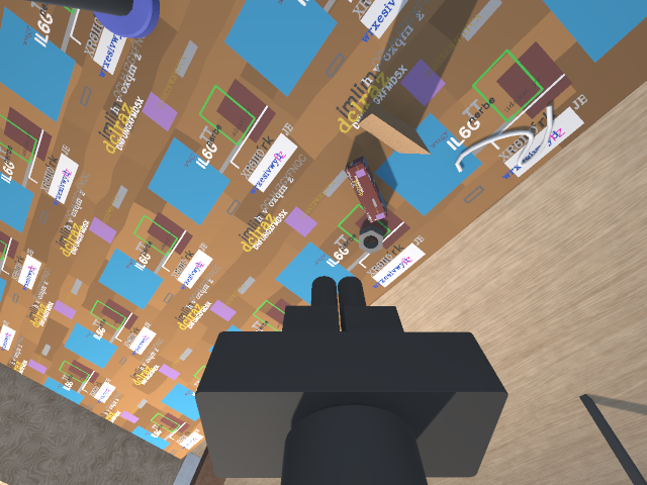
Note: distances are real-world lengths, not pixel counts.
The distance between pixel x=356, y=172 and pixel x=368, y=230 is 106mm.
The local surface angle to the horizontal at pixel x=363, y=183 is 0 deg.
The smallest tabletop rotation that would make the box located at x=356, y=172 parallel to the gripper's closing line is 62 deg.
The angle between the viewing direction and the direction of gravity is 29 deg.
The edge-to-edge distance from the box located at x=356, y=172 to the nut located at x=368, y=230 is 20mm.
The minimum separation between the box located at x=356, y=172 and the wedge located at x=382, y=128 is 31mm.
